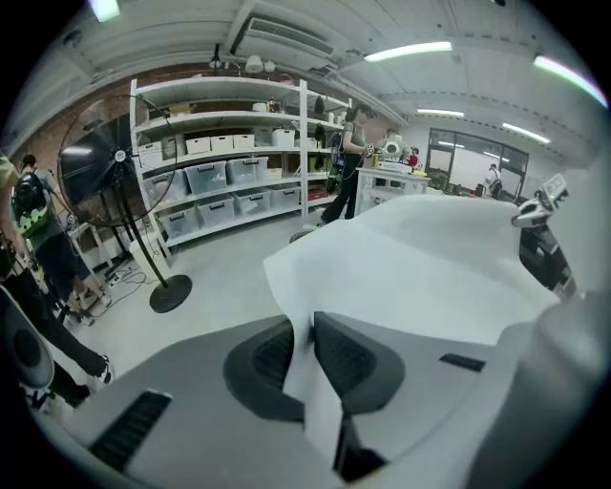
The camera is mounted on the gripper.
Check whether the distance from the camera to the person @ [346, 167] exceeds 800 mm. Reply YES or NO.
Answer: YES.
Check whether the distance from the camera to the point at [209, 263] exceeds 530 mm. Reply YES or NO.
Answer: YES.
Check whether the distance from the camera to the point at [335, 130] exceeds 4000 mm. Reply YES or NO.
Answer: NO.
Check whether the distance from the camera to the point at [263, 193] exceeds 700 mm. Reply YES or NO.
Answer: YES.
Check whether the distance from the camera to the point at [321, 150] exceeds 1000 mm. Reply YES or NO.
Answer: YES.
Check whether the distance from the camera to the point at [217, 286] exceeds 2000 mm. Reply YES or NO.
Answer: NO.
